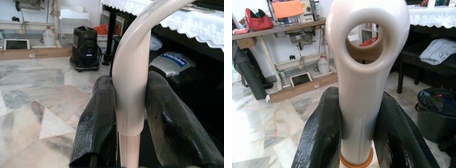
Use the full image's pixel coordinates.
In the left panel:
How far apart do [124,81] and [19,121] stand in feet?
3.546

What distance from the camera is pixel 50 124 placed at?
3.060 ft

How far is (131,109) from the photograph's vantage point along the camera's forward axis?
89mm

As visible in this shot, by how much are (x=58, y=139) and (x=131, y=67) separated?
3.065 feet

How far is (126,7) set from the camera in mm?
1093

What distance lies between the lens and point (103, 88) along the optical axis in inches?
3.06

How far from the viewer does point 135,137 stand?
0.110 meters

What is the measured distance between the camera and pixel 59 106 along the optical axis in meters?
1.071

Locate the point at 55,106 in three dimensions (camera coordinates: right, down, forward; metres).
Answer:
(-0.433, 0.190, 1.066)

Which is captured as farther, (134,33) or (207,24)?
(207,24)

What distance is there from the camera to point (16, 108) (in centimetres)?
100.2

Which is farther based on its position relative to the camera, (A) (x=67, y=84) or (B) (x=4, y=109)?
(A) (x=67, y=84)

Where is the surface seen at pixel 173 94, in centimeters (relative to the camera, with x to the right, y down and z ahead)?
(3.0, 0.6, 7.1)

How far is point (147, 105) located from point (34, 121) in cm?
104.5

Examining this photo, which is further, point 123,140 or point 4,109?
point 4,109

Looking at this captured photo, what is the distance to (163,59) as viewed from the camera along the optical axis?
2.729ft

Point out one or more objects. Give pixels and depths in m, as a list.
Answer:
- dustpan (131, 77): 0.077 m

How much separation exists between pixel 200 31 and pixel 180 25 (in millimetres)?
111
